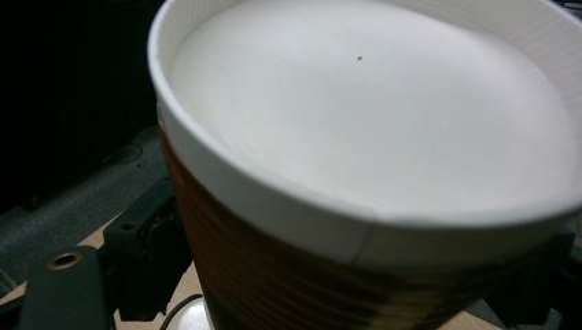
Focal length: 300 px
> How far from the camera would you say point (x=110, y=80) is?
A: 0.13 m
B: 0.63 m
C: 1.36 m
D: 0.29 m
C
> Report the depth difference of point (x=124, y=161) with respect to point (x=77, y=211).
A: 0.83 m
B: 0.28 m
C: 0.48 m
D: 0.16 m
B
> Say how far point (x=125, y=204) is from point (x=124, y=161).
A: 0.35 m
B: 0.23 m
A
> Depth of point (x=136, y=117) from the viewer?
A: 2.36 m
B: 1.60 m
B
> Estimate the camera's range to point (x=105, y=160).
A: 1.61 m
B: 1.06 m
A
> So how far away from us is point (x=94, y=186) in this picture?
A: 2.56 m
B: 0.94 m
C: 0.57 m
D: 1.55 m
D
> what depth is point (x=125, y=204) at
A: 0.33 m
B: 0.54 m
C: 0.89 m
D: 1.46 m
D
> Could you work out the distance between point (x=94, y=186) and point (x=136, y=117)?
A: 0.81 m
B: 1.56 m
C: 0.42 m
D: 3.01 m
C
